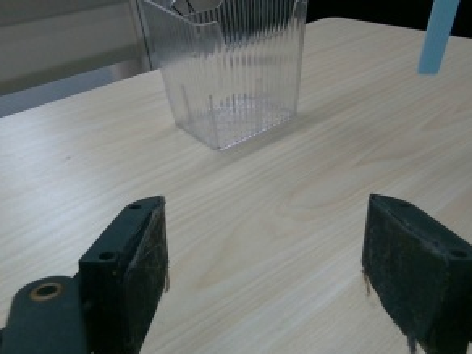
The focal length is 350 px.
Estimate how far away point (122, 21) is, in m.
1.386
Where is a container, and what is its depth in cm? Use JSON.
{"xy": [228, 68], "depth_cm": 26.3}
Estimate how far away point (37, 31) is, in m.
1.231
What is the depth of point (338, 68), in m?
0.434
